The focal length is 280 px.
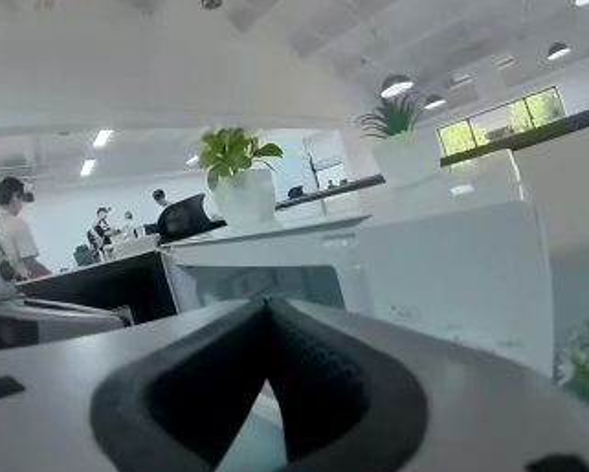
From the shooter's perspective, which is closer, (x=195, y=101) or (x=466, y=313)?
(x=466, y=313)

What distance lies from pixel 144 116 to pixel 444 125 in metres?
5.323

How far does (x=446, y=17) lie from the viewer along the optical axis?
3.166 m

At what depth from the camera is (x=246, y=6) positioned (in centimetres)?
270.2

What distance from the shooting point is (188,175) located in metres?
5.219

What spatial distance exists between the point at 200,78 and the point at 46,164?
11.868 feet

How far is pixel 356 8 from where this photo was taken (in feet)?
9.945

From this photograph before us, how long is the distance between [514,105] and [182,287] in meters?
6.113

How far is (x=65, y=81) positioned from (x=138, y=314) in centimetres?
283.0

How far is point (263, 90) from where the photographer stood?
360.5 centimetres

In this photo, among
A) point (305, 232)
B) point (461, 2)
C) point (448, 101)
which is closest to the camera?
point (305, 232)

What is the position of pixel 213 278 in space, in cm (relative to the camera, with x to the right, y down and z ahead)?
(-12.8, 7.1, 44.3)

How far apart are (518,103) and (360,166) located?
329.7 centimetres

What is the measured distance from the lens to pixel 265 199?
35.2 centimetres

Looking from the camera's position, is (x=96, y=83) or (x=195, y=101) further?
(x=195, y=101)

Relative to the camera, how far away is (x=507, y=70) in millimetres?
3781

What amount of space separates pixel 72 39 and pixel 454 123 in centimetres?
623.4

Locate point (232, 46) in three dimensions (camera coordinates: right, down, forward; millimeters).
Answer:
(-854, -2586, 3159)

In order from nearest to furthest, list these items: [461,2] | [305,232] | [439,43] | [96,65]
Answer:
[305,232] → [96,65] → [461,2] → [439,43]

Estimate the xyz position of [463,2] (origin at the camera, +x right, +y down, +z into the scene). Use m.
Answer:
(2.650, -3.268, 2.839)

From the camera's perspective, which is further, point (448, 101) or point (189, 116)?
point (448, 101)

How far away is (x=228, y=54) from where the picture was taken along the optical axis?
313.4 centimetres

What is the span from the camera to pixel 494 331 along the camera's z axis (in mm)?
111
